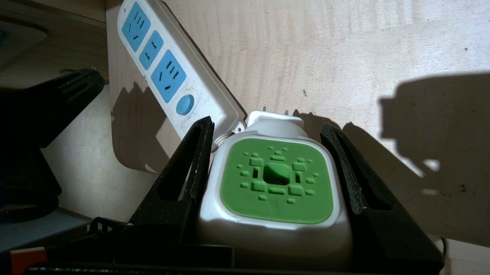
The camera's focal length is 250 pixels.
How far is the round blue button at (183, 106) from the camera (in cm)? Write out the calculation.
Physical size ≈ 1.9 cm
Opposite edges: (182, 114), (187, 95)
Size in pixels = sqrt((187 - 182)^2 + (114 - 95)^2) = 20 px
Distance from the camera = focal length * physical size / size in pixels = 250 * 1.9 / 20 = 23.8 cm
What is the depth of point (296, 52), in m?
0.180
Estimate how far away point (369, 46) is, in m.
0.153
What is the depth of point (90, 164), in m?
2.898
